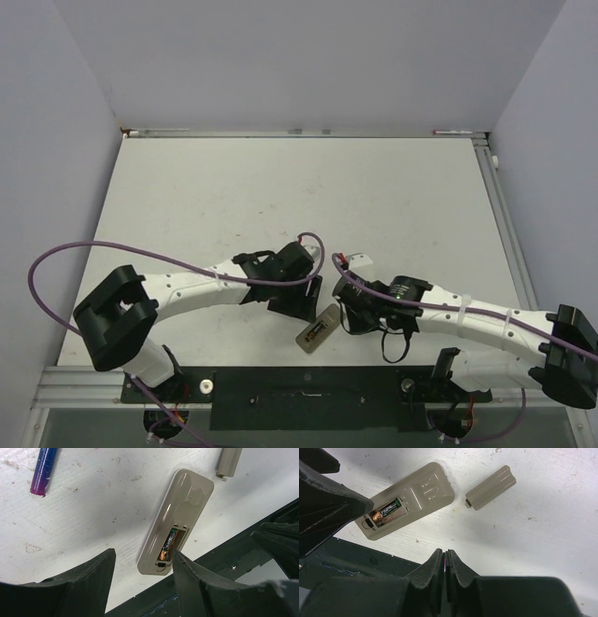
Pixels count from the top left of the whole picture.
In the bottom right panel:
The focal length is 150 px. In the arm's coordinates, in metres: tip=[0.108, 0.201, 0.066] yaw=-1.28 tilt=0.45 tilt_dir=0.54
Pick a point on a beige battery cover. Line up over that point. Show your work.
Beige battery cover: pixel (491, 487)
Going straight down, the gripper lands at: (444, 551)
Offset right in the image ~ 0.047 m
Offset up in the image ~ 0.053 m
Image right, in the arm's axes = (cos(yaw), sin(yaw)) = (cos(-1.28), sin(-1.28)) = (0.287, -0.958)
Image up, in the arm's axes = (-sin(yaw), cos(yaw)) = (0.958, 0.287)
Move = offset right * image right + offset up * image up = 0.047 * (0.287, -0.958) + 0.053 * (0.958, 0.287) = (0.064, -0.030) m
Goal = tip + move = (0.108, 0.201) + (0.064, -0.030) = (0.172, 0.171) m
Distance to move = sqrt(0.064**2 + (-0.030)**2) = 0.071 m
Lined up to begin with (within 0.02 m)? 0.071 >= 0.02, so no
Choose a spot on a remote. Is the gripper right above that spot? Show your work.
Remote: pixel (408, 501)
Going straight down, the gripper lands at: (444, 551)
Offset right in the image ~ -0.045 m
Offset up in the image ~ 0.038 m
Image right, in the arm's axes = (cos(yaw), sin(yaw)) = (cos(-1.28), sin(-1.28)) = (0.287, -0.958)
Image up, in the arm's axes = (-sin(yaw), cos(yaw)) = (0.958, 0.287)
Move = offset right * image right + offset up * image up = -0.045 * (0.287, -0.958) + 0.038 * (0.958, 0.287) = (0.023, 0.054) m
Goal = tip + move = (0.108, 0.201) + (0.023, 0.054) = (0.131, 0.255) m
Distance to move = sqrt(0.023**2 + 0.054**2) = 0.059 m
Lined up (within 0.02 m)? 0.059 >= 0.02, so no
